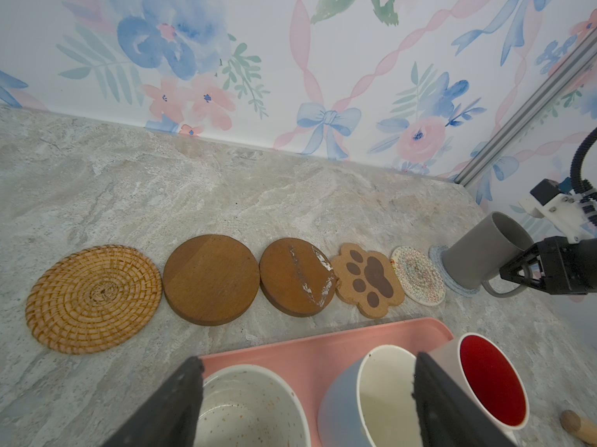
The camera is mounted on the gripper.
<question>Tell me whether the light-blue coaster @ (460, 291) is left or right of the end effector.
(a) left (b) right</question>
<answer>b</answer>
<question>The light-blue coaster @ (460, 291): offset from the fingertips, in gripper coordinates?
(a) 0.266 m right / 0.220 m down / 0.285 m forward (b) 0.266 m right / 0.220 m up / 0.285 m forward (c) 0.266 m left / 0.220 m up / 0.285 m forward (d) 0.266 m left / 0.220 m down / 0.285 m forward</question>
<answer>a</answer>
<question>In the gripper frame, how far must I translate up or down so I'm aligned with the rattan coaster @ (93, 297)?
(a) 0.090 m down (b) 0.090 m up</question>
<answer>a</answer>
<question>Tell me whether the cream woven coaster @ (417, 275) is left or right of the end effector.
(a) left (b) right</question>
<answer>b</answer>
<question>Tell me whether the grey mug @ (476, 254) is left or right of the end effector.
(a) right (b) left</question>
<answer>a</answer>
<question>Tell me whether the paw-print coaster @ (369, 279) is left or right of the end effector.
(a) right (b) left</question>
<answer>a</answer>
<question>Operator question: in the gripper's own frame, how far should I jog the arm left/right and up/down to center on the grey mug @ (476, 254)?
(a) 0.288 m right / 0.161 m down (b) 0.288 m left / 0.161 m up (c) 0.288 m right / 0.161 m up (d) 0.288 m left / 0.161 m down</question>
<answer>a</answer>
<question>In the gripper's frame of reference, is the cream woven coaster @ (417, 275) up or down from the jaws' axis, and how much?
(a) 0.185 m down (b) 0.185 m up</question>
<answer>a</answer>
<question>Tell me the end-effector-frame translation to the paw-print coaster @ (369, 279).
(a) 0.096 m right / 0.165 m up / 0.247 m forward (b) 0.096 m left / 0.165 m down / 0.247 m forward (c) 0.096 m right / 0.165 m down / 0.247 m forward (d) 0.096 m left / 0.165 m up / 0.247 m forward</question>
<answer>c</answer>
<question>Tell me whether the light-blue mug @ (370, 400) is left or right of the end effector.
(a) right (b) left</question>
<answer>a</answer>
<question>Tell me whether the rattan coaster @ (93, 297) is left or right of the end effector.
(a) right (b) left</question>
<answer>b</answer>
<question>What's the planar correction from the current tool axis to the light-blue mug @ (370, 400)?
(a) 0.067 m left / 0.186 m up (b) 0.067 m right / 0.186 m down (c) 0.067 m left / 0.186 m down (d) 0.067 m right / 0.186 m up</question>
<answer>b</answer>
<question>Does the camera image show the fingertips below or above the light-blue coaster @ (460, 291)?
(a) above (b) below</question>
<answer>b</answer>
